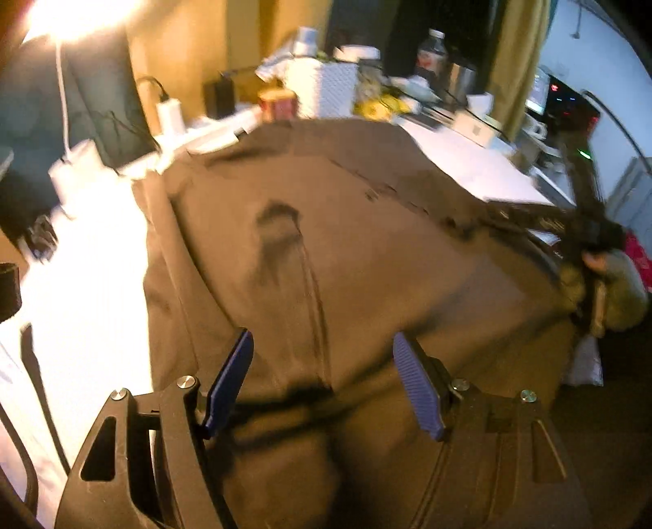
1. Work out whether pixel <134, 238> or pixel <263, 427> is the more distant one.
Pixel <134, 238>
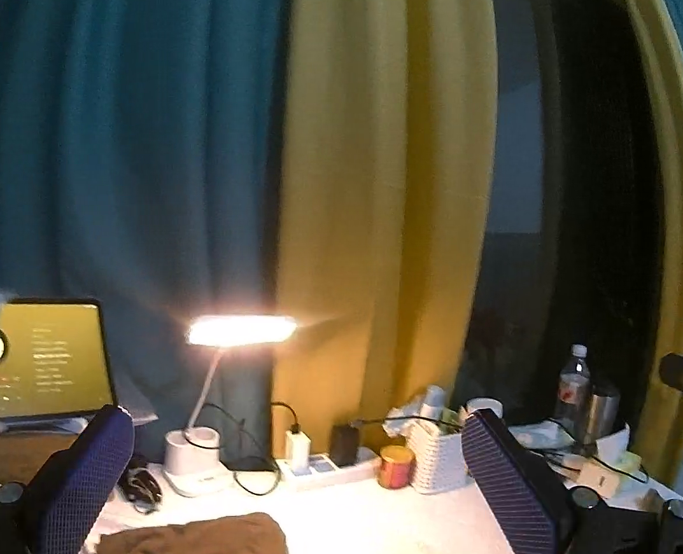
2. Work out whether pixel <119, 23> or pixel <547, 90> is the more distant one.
Pixel <547, 90>
